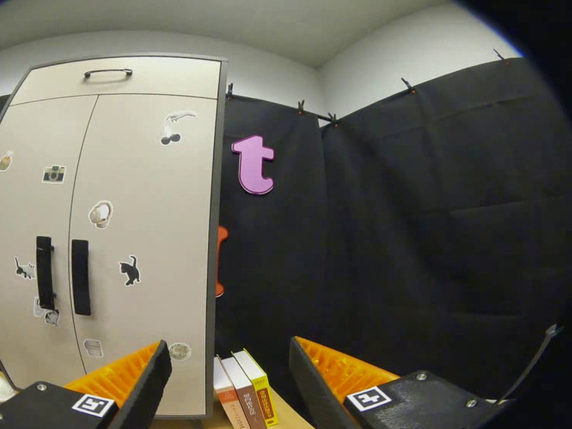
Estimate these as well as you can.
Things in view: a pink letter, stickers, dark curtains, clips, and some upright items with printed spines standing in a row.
Guess how far the black handles at column 81, row 278 is from the lens. (in centimeters) Just the number. Answer: 28.7
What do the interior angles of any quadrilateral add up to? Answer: The interior angles of any quadrilateral add up to 360 degrees.
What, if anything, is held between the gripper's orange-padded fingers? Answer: Nothing, it's empty
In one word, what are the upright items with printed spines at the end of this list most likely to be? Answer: Books
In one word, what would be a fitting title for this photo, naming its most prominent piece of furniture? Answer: Cabinet
What's the depth to the shoe cabinet at column 131, row 254? (in centimeters) Just the number. Answer: 36.4
